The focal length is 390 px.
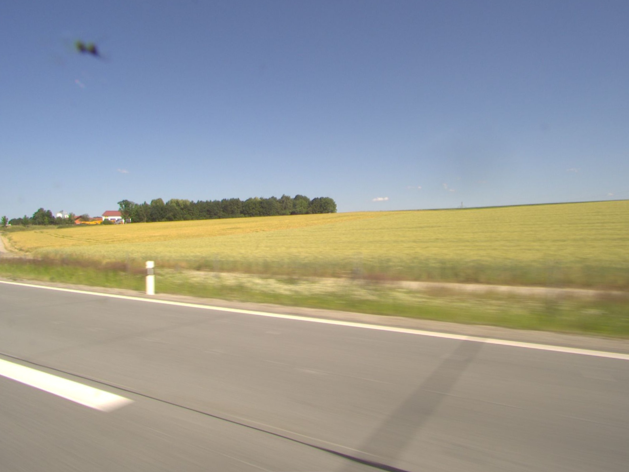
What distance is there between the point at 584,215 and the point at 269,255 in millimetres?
63482

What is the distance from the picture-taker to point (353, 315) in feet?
28.2

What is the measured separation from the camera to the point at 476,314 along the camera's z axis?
9059 mm

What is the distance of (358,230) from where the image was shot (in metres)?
69.1

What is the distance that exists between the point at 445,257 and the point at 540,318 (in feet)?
51.9

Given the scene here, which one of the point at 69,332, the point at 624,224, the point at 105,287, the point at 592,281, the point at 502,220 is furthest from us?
the point at 502,220

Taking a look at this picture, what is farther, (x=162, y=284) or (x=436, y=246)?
(x=436, y=246)

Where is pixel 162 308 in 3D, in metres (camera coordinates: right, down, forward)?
(-3.72, 1.71, 9.33)

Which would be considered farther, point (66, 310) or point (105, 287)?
point (105, 287)

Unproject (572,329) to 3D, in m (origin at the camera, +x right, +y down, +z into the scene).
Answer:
(4.91, 1.71, 7.62)

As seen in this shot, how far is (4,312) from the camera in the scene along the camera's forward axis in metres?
8.62

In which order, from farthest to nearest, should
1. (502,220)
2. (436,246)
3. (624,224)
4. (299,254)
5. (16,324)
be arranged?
(502,220)
(624,224)
(436,246)
(299,254)
(16,324)

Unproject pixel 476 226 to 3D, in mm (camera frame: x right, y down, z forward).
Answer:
(24395, -1382, 59944)

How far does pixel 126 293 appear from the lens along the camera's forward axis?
12.5 m

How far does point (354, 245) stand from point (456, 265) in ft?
50.1

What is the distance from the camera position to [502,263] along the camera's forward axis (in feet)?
70.8

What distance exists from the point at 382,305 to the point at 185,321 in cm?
464

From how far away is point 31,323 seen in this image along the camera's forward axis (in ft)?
24.5

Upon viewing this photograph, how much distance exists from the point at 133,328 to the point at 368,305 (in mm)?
5642

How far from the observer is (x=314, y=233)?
208 ft

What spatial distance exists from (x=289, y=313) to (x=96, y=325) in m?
3.89

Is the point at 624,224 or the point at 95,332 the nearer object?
the point at 95,332

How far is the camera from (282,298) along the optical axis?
11.4 m
